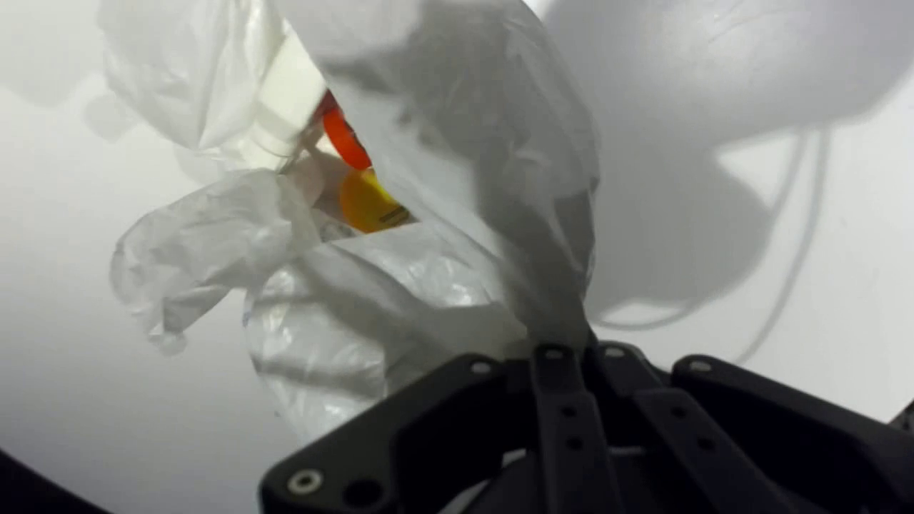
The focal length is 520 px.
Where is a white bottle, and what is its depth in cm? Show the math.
Position in the image: (293, 88)
Endpoints: (258, 93), (310, 118)
Apparent span = sqrt((310 - 258)**2 + (118 - 93)**2) = 58 px
Physical span ~ 3.5 cm
Distance = focal length * physical span / apparent span = 520 * 3.5 / 58 = 31.4 cm
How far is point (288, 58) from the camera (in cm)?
29.8
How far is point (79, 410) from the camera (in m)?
0.55
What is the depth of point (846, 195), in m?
0.39
